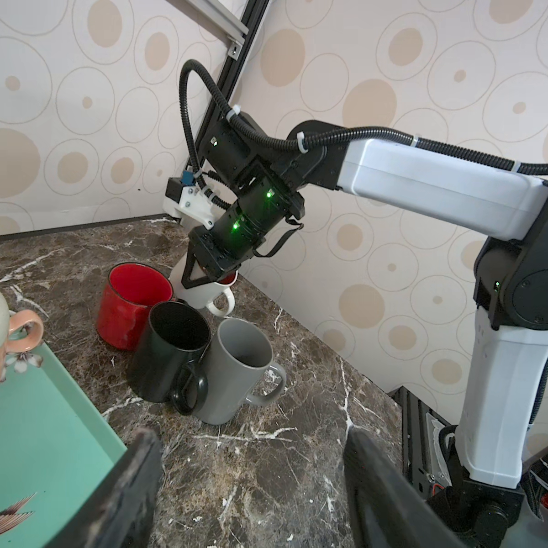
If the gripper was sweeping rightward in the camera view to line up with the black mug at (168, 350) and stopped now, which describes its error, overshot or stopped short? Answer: Overshot
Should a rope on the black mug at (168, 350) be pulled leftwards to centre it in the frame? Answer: No
